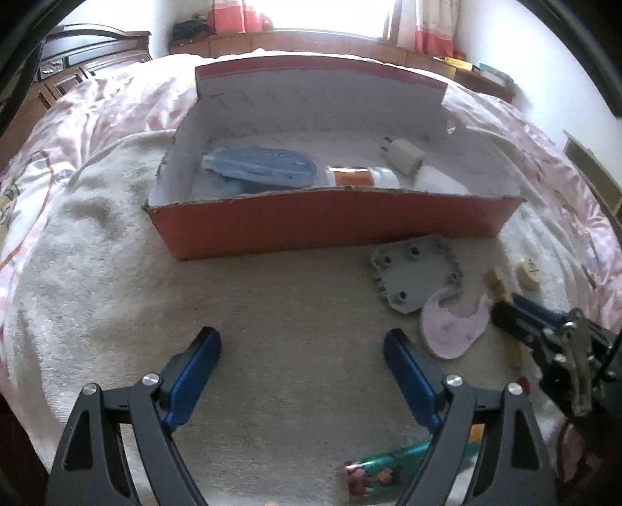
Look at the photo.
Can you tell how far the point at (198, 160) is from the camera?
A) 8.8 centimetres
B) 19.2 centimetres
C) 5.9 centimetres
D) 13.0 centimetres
B)
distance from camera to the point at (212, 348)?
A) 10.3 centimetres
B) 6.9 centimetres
A)
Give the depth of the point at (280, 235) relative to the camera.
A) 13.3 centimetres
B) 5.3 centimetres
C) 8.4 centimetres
A)
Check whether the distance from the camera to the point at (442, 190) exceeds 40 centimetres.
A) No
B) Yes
A)
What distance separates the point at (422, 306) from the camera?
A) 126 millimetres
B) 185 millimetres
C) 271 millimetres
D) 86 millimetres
A)
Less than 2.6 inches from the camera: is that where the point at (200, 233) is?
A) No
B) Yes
A)
